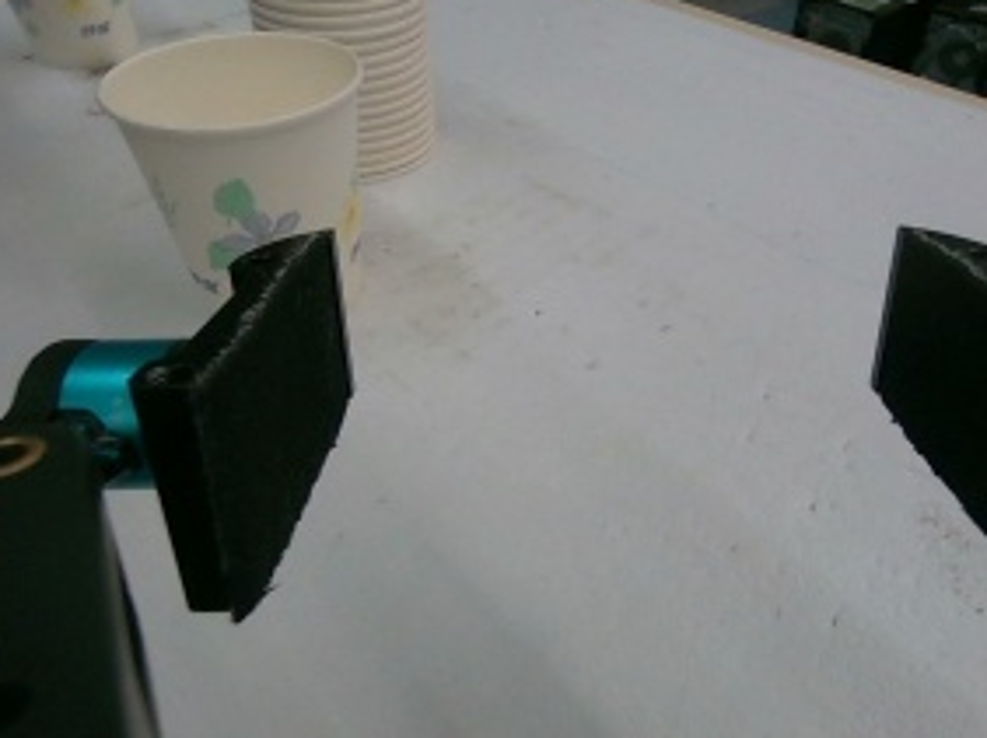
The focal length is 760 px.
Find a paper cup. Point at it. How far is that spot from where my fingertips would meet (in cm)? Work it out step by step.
Where the fingertips would meet: pixel (612, 361), depth: about 11.2 cm
Paper cup: pixel (229, 106), depth: about 25.9 cm
Forward = object depth - fingertip depth = 25.9 - 11.2 = 14.7 cm
Right of the fingertips: about -11.9 cm
Down from the fingertips: about -7.8 cm
Distance = sqrt(forward^2 + right^2 + down^2) = sqrt(14.7^2 + (-11.9)^2 + (-7.8)^2) = 20.5 cm
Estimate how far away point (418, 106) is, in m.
0.331
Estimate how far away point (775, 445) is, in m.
0.224
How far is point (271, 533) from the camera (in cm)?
8.5
